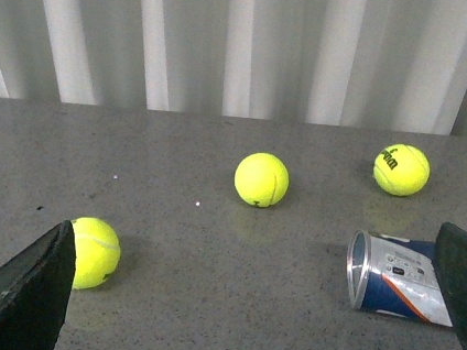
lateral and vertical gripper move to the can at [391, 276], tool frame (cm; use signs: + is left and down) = [-16, 23]
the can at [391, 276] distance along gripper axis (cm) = 21
